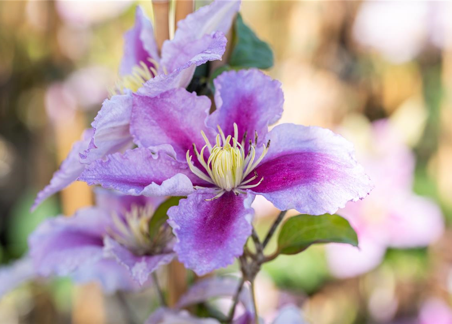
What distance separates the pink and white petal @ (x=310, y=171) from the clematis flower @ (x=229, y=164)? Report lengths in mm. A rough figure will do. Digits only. 33
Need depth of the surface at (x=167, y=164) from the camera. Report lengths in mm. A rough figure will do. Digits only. 282
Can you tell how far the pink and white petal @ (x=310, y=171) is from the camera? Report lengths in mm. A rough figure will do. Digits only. 276
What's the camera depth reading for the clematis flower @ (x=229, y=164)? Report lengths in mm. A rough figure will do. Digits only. 287
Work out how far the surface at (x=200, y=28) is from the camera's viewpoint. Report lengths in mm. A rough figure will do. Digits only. 300
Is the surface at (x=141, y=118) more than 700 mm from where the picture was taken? no
